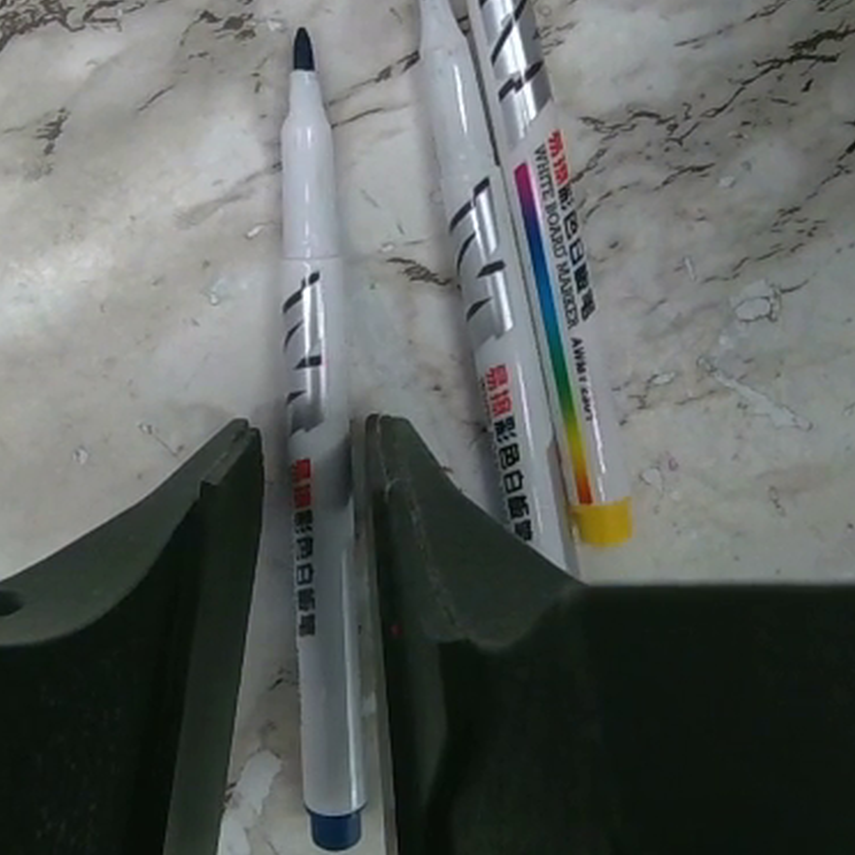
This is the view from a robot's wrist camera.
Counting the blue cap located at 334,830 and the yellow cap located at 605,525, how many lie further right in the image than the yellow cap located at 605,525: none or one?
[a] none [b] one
a
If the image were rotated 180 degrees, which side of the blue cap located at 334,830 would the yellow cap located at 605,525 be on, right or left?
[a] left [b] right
a
